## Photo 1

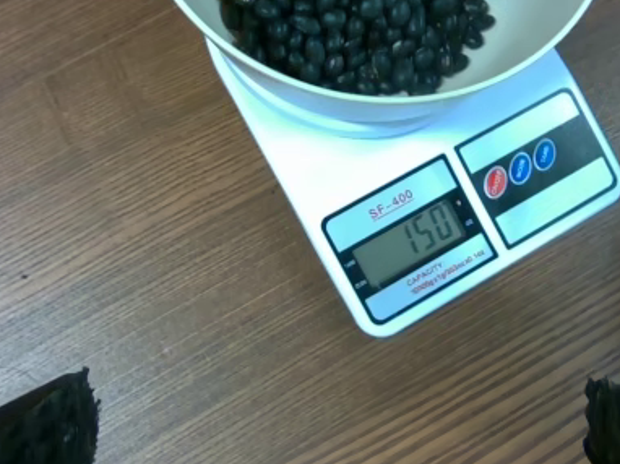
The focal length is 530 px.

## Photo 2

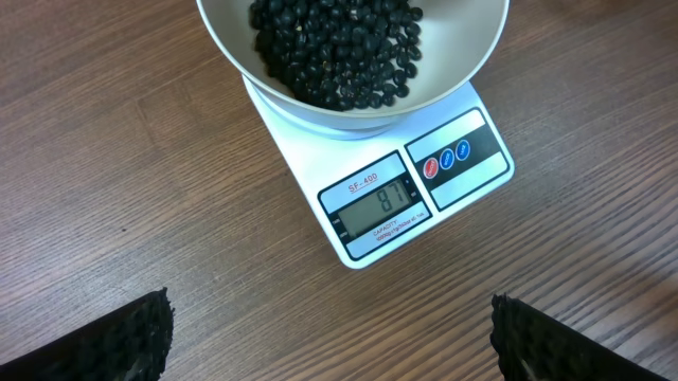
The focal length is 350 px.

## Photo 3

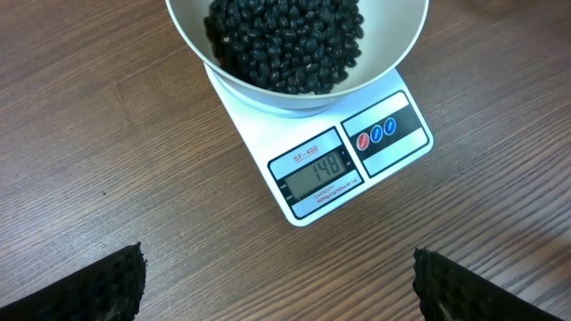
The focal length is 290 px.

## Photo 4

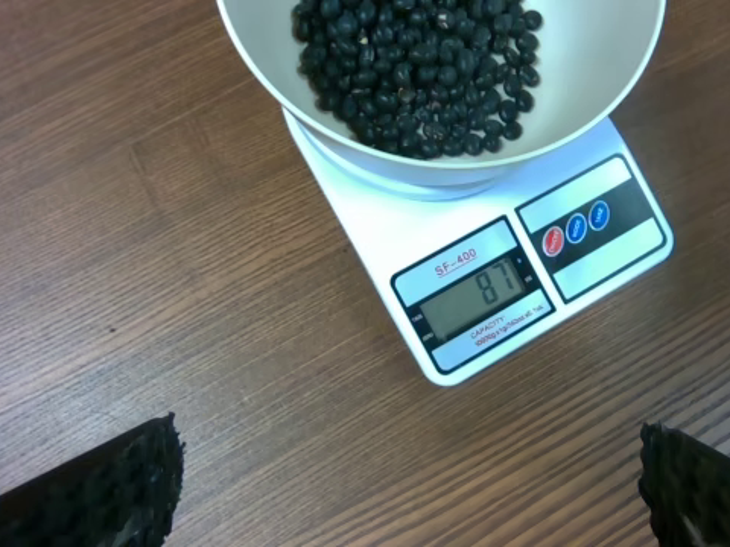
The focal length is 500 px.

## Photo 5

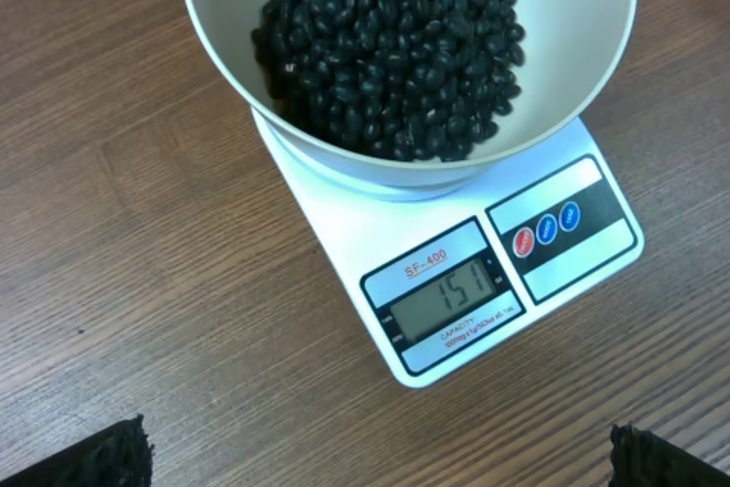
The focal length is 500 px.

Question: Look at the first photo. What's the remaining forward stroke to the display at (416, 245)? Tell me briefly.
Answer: Roughly 145mm.

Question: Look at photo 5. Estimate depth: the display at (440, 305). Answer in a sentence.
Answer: It's 245mm away.

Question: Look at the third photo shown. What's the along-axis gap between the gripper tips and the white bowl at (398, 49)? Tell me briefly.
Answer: 131mm or so.

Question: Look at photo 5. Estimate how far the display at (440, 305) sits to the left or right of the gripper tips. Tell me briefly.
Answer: 24mm right.

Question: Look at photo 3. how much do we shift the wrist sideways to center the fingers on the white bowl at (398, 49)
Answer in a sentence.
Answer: It's 73mm right.

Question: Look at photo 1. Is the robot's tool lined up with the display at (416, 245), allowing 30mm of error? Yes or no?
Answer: no

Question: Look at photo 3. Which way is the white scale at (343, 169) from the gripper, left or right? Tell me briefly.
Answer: right

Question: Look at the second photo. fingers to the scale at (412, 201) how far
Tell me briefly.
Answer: Something like 166mm.

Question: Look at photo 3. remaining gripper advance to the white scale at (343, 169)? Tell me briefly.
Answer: 150mm forward.

